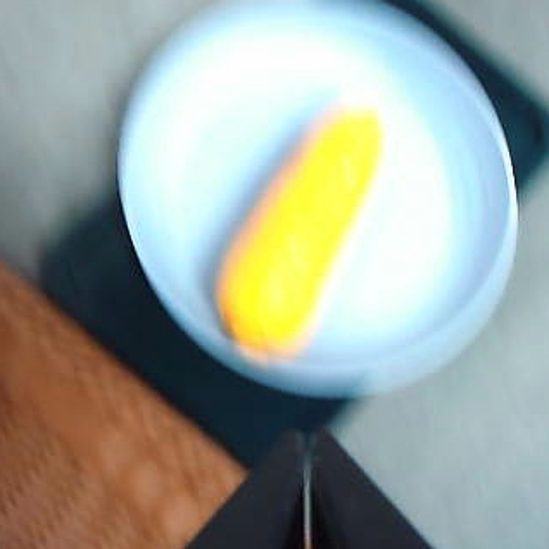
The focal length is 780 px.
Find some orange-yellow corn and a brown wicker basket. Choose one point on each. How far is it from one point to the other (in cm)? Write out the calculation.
Orange-yellow corn: at (285, 249), depth ≈ 37.1 cm
Brown wicker basket: at (75, 468), depth ≈ 36.0 cm
Gap across the image ≈ 13.9 cm
Depth gap = 37.1 - 36.0 = 1.1 cm
Straight-line distance = √(gap across the image² + depth gap²) = √(13.9² + 1.1²) = 13.9 cm
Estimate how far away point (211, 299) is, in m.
0.39
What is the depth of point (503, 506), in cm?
39.0
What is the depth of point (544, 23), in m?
0.48
